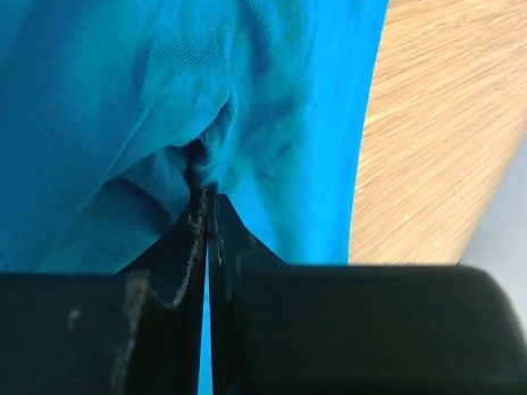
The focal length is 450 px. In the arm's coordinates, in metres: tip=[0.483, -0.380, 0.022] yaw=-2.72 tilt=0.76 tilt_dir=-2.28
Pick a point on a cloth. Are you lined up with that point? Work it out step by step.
Cloth: at (88, 43)
Where the gripper would land if lowered straight down: (202, 191)
Gap right in the picture ≈ -0.033 m
Gap up in the picture ≈ 0.061 m
Picture right, in the arm's axes = (cos(yaw), sin(yaw)) = (cos(-2.72), sin(-2.72)) = (-0.912, -0.409)
Picture up, in the arm's axes = (-sin(yaw), cos(yaw)) = (0.409, -0.912)
Move = gap right × picture right + gap up × picture up = -0.033 × (-0.912, -0.409) + 0.061 × (0.409, -0.912) = (0.055, -0.042) m
Target = tip + move = (0.483, -0.380) + (0.055, -0.042) = (0.538, -0.422) m
Length of the move = √(0.055² + (-0.042)²) = 0.069 m
Lined up (within 0.02 m)? 0.069 ≥ 0.02, so no
